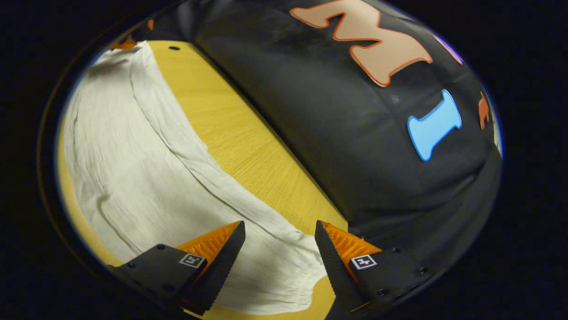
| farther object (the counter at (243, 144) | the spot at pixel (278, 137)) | spot at pixel (278, 137) |
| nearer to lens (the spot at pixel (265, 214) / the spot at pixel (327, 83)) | spot at pixel (265, 214) |
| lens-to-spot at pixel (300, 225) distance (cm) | 31 |
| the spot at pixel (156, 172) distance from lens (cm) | 14 |
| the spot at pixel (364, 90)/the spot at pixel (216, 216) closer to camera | spot at pixel (216, 216) |
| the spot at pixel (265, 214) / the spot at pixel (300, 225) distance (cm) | 12 |
